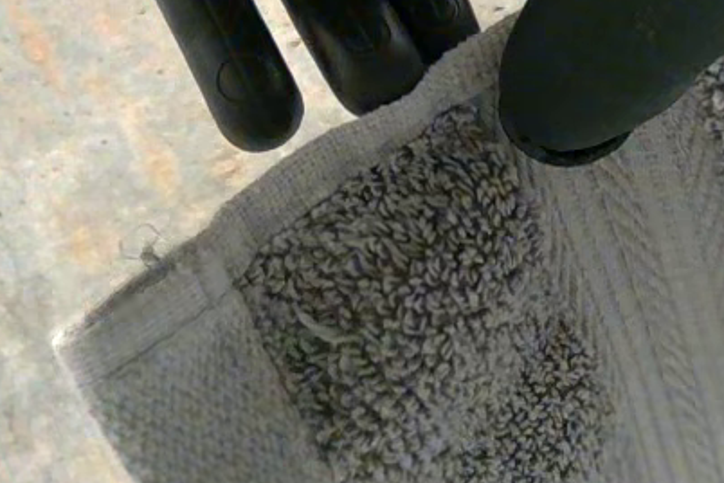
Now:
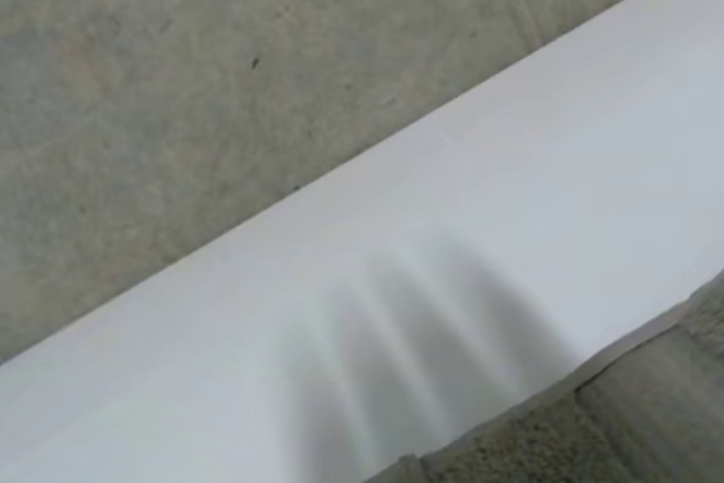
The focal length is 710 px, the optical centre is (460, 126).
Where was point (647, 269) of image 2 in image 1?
out of view
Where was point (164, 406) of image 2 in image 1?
out of view
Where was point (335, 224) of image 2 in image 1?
out of view
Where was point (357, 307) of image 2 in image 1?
out of view
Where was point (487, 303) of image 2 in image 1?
out of view
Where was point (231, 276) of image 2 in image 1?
out of view
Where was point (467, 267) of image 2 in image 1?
out of view
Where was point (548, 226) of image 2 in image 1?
out of view
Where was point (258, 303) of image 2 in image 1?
out of view
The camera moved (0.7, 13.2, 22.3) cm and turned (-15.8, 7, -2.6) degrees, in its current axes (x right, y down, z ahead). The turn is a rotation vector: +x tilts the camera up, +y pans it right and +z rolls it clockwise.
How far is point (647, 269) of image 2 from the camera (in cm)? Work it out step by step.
Match in image 1: out of view, so can't triangulate
Estimated depth: about 29.9 cm
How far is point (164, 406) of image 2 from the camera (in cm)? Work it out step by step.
Match in image 1: out of view, so can't triangulate
Estimated depth: about 35.9 cm
